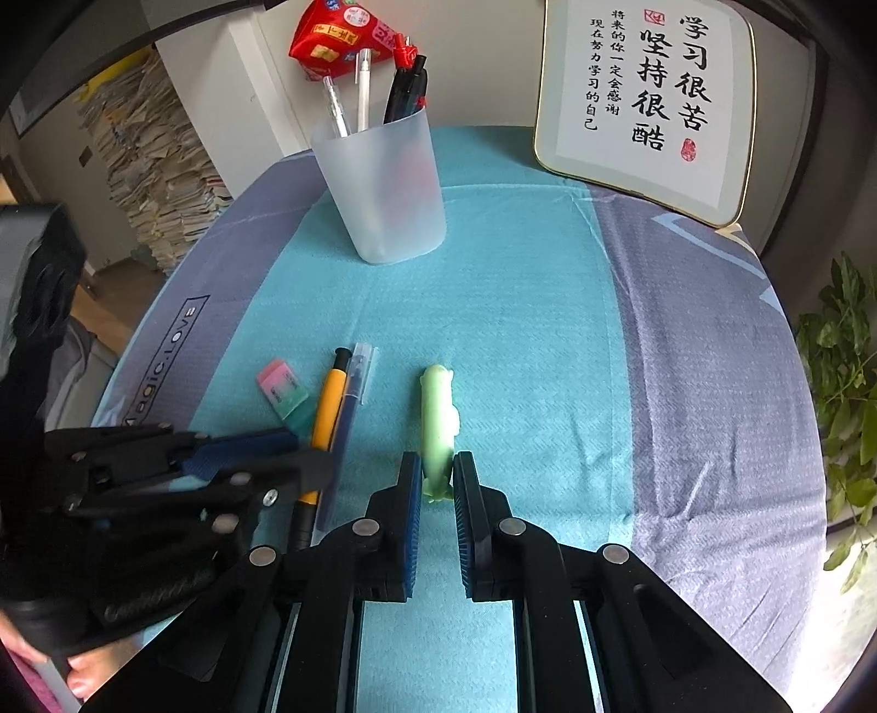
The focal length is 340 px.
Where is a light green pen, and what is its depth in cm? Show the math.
Location: (437, 416)
Opposite edges: (419, 432), (458, 432)
Size in the image = 458 − 419 = 39 px
Actual size ≈ 1.6 cm
Depth = focal length × actual size ÷ size in the image = 340 × 1.6 ÷ 39 = 13.9 cm
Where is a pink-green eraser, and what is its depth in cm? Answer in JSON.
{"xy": [282, 389], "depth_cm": 16.8}
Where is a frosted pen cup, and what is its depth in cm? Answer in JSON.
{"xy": [383, 186], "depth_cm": 16.8}
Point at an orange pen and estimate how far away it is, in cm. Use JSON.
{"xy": [325, 406], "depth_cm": 15.7}
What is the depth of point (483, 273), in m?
0.20
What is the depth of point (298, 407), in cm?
16.6
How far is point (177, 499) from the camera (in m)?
0.07
